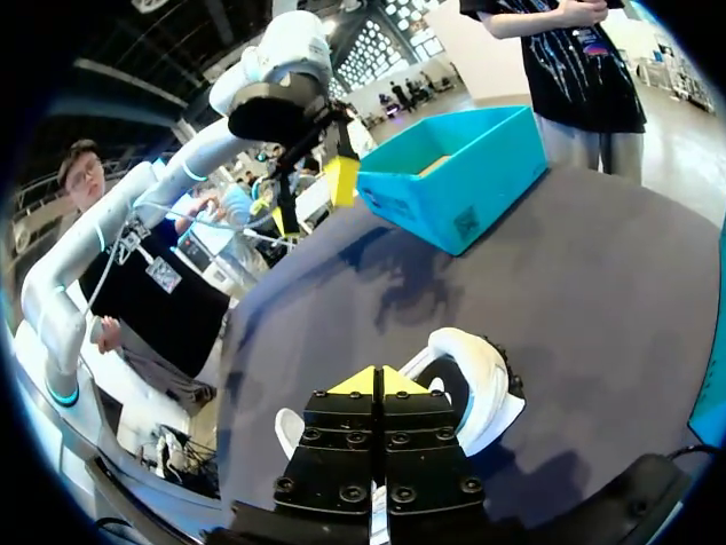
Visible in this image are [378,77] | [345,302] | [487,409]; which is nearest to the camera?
[487,409]

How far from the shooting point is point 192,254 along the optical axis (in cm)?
397.8

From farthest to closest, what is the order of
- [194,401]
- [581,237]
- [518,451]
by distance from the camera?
[194,401], [581,237], [518,451]

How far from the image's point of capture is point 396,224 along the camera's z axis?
1.725 feet

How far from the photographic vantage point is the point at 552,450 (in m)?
0.115

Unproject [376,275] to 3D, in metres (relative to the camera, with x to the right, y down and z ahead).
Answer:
(0.024, 0.005, 0.446)

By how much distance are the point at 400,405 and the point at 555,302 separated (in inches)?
9.53

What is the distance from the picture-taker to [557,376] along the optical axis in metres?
0.159

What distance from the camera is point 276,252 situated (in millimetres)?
2809

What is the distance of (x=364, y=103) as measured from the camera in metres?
5.444

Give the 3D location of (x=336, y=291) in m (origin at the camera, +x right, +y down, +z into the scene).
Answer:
(-0.055, 0.038, 0.491)

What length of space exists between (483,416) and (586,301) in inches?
7.64

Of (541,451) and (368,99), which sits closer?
(541,451)

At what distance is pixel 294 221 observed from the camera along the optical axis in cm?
26.3

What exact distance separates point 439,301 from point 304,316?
0.296 meters

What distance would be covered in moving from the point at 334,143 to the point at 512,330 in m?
0.260

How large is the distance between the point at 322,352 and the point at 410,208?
0.279 meters

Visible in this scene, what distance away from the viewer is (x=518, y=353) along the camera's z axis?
0.669ft

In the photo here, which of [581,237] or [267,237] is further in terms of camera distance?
[267,237]

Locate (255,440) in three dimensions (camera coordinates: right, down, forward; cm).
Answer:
(-19.9, 29.6, 32.4)

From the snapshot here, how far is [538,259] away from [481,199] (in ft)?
0.410

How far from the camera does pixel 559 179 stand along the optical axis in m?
0.315

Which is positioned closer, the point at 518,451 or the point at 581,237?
the point at 518,451
